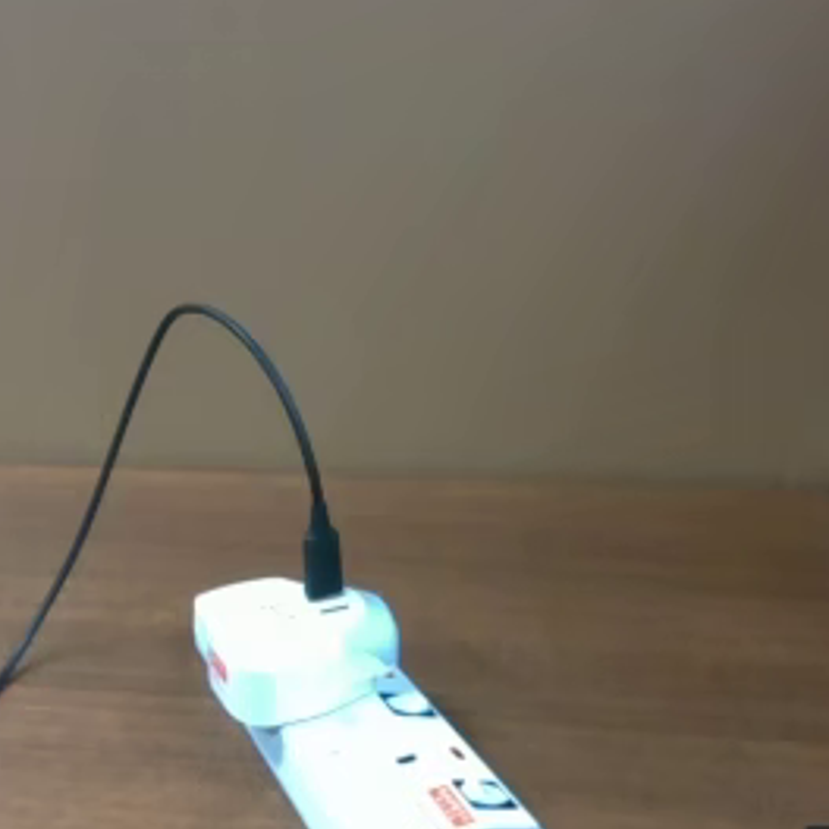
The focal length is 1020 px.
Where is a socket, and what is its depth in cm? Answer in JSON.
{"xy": [384, 792], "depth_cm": 34.4}
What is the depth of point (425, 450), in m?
0.649
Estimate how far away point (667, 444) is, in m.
0.639
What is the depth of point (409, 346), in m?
0.620
